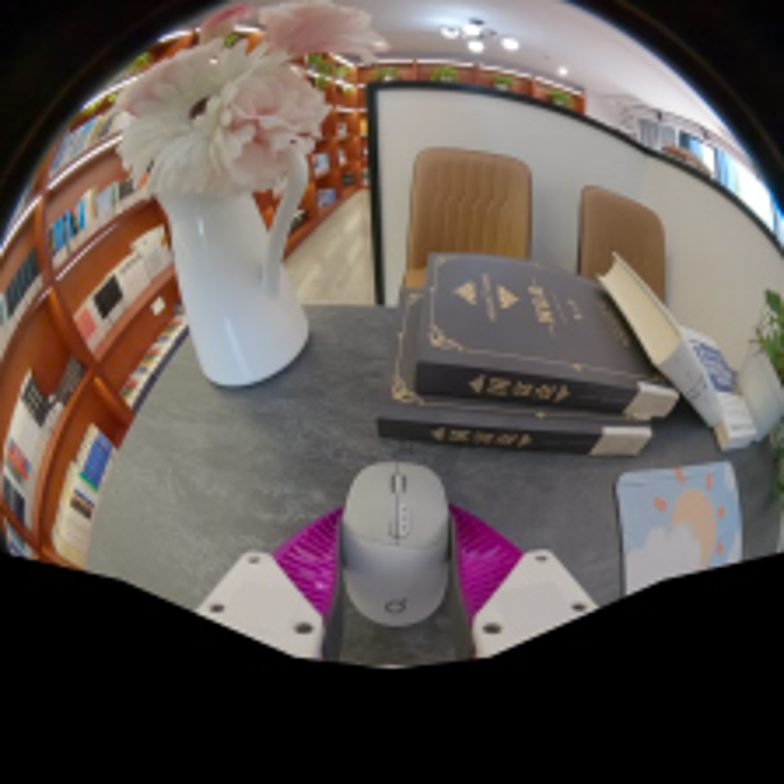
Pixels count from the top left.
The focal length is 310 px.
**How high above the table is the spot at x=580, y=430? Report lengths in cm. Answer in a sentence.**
It's 3cm up.

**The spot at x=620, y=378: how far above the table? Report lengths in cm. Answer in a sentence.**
Its height is 6cm.

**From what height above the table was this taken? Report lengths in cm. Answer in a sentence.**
It's 20cm up.

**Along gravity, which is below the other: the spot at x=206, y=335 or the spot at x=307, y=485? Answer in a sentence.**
The spot at x=307, y=485 is lower.

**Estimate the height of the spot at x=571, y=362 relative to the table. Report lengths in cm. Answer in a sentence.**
It's 6cm up.

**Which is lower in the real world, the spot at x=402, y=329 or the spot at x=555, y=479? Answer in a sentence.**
It's the spot at x=555, y=479.

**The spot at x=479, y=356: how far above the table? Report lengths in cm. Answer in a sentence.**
Its height is 7cm.

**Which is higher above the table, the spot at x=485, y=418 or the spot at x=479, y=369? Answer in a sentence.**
It's the spot at x=479, y=369.

